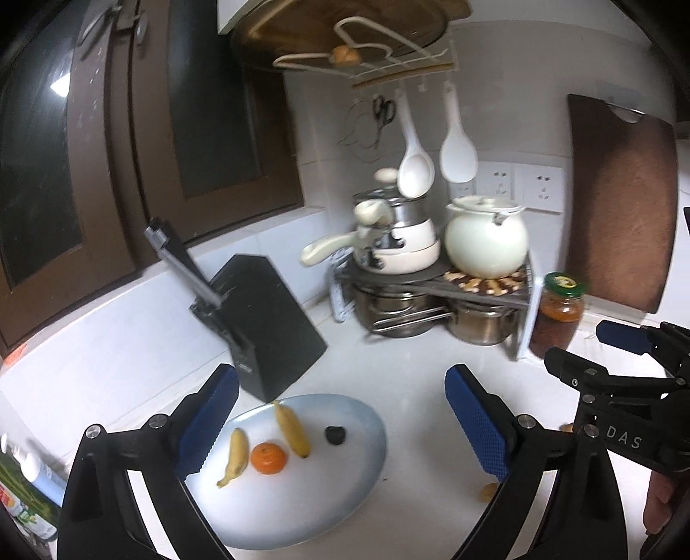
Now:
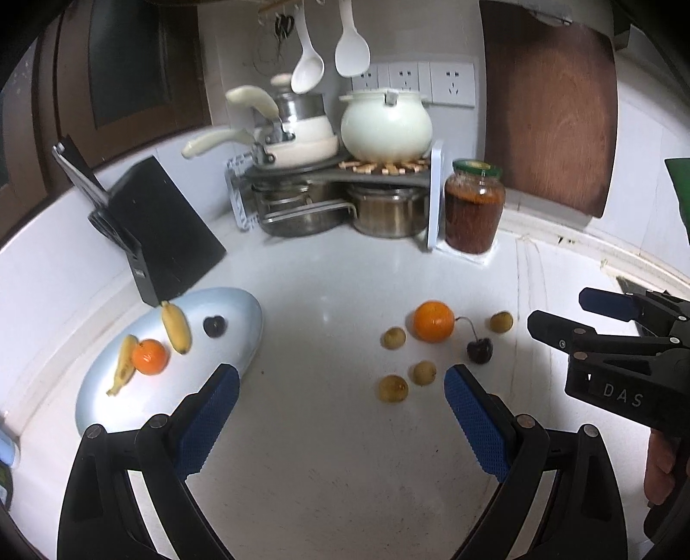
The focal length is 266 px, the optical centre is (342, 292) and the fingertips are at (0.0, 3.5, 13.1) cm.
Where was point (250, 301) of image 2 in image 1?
[371, 415]
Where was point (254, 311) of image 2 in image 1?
[376, 426]
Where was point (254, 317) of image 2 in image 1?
[377, 432]
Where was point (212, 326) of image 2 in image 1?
[335, 436]
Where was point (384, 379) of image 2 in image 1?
[488, 487]
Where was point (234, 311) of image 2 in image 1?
[354, 422]
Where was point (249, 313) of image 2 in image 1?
[370, 427]
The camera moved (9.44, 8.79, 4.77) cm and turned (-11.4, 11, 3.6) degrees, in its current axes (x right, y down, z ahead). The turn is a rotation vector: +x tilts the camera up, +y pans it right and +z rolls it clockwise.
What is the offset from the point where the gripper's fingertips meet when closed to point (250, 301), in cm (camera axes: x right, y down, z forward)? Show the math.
Same point in image 1: (371, 415)
Lens distortion: too large to triangulate
Depth ≈ 32.4 cm
Right of the camera ≈ -11.7 cm
Down from the camera ≈ 1.2 cm
From the fingertips = (right, down, depth) - fingertips = (-11.7, 1.2, 32.4) - (0.0, 3.5, 13.1) = (-11.7, -2.3, 19.3) cm
Is that point where the fingertips would close? no
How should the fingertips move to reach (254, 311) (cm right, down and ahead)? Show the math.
Same point in image 1: (376, 426)
Lens distortion: too large to triangulate
Depth ≈ 31.2 cm
Right of the camera ≈ -10.7 cm
Down from the camera ≈ 2.3 cm
From the fingertips = (right, down, depth) - fingertips = (-10.7, 2.3, 31.2) - (0.0, 3.5, 13.1) = (-10.7, -1.2, 18.1) cm
Is that point where the fingertips would close? no
